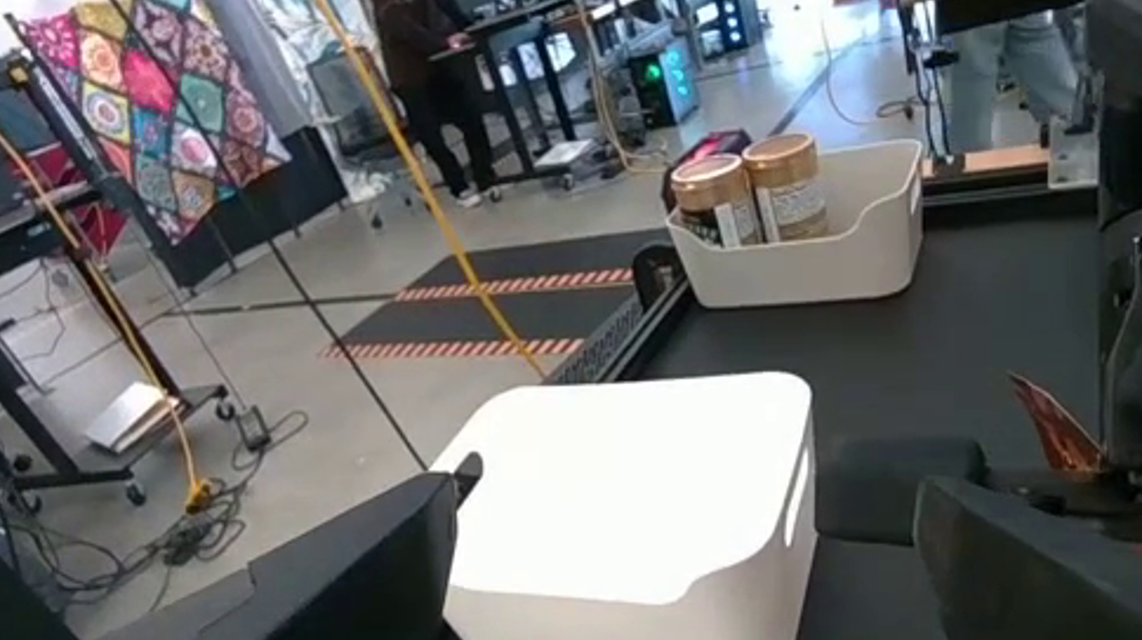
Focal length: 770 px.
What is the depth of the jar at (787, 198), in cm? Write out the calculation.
Physical size ≈ 8.1 cm
Endpoints: (778, 138), (794, 237)
Size in the image = sqrt((794 - 778)^2 + (237 - 138)^2) = 100 px
Depth = focal length * physical size / size in the image = 770 * 8.1 / 100 = 62.4 cm
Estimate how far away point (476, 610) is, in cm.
36.4
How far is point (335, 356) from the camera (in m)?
3.220
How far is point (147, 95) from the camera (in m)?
4.342
